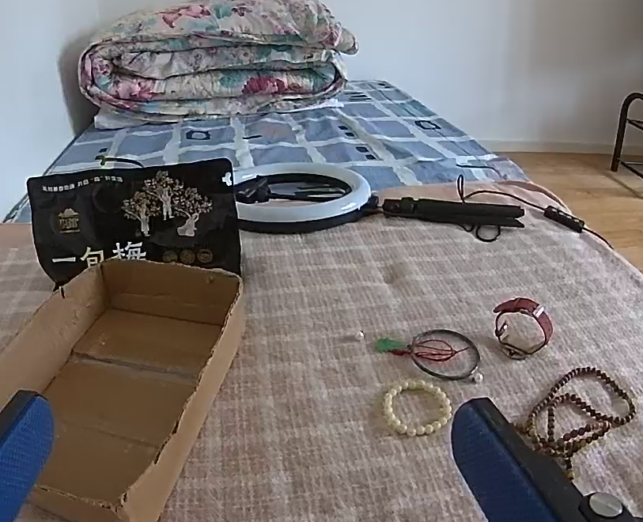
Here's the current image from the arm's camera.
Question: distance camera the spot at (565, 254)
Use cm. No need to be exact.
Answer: 62

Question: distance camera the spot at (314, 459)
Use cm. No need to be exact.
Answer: 35

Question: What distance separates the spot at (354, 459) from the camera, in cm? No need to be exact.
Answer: 35

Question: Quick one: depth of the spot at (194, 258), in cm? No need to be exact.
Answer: 53

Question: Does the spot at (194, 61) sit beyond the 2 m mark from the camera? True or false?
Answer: False

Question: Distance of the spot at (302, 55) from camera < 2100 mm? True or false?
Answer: True

